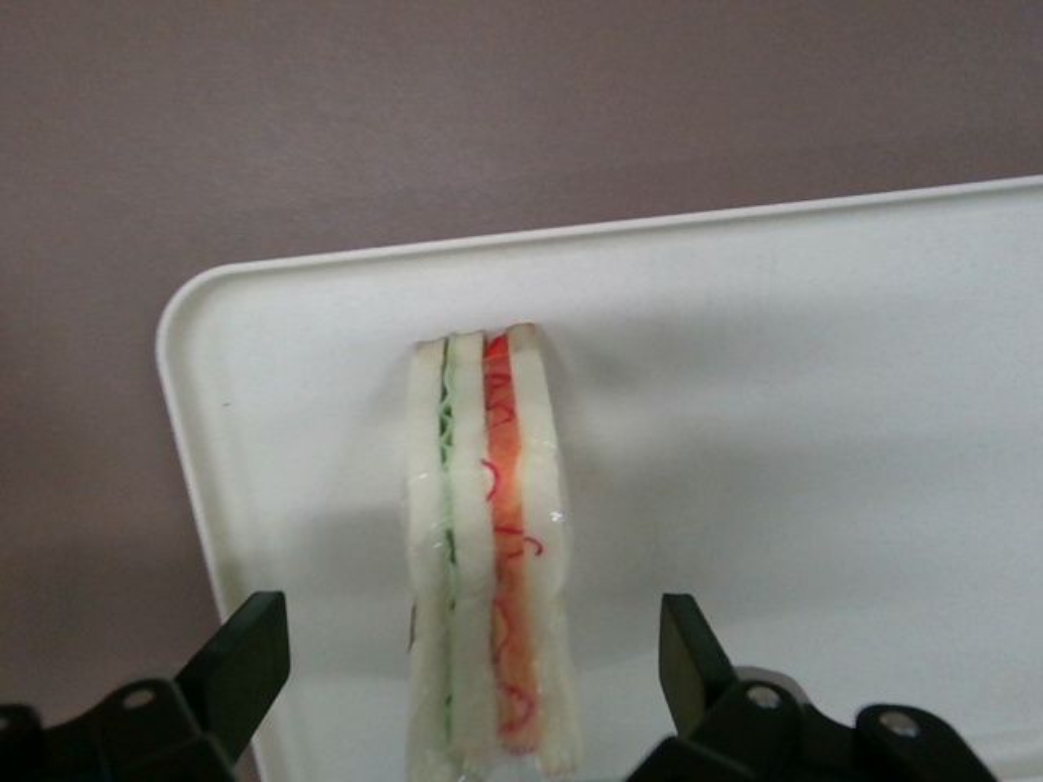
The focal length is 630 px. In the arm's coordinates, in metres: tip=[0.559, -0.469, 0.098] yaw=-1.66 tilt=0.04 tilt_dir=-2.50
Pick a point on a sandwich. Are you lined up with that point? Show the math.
Sandwich: pixel (488, 554)
Spot straight below the gripper: (482, 559)
Offset right in the image ≈ 0.001 m
Offset up in the image ≈ 0.001 m
Image right, in the arm's axes = (cos(yaw), sin(yaw)) = (cos(-1.66), sin(-1.66)) = (-0.089, -0.996)
Image up, in the arm's axes = (-sin(yaw), cos(yaw)) = (0.996, -0.089)
Move = offset right × image right + offset up × image up = 0.001 × (-0.089, -0.996) + 0.001 × (0.996, -0.089) = (0.001, -0.001) m
New position = tip + move = (0.559, -0.469) + (0.001, -0.001) = (0.560, -0.470) m
Length of the move = √(0.001² + (-0.001)²) = 0.001 m
Lined up (within 0.02 m)? 0.001 < 0.02, so yes
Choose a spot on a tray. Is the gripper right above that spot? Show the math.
Tray: pixel (783, 408)
Spot straight below the gripper: (482, 559)
Offset right in the image ≈ 0.119 m
Offset up in the image ≈ 0.030 m
Image right, in the arm's axes = (cos(yaw), sin(yaw)) = (cos(-1.66), sin(-1.66)) = (-0.089, -0.996)
Image up, in the arm's axes = (-sin(yaw), cos(yaw)) = (0.996, -0.089)
Move = offset right × image right + offset up × image up = 0.119 × (-0.089, -0.996) + 0.030 × (0.996, -0.089) = (0.019, -0.121) m
New position = tip + move = (0.559, -0.469) + (0.019, -0.121) = (0.578, -0.590) m
Length of the move = √(0.019² + (-0.121)²) = 0.122 m
Lined up (within 0.02 m)? 0.122 ≥ 0.02, so no
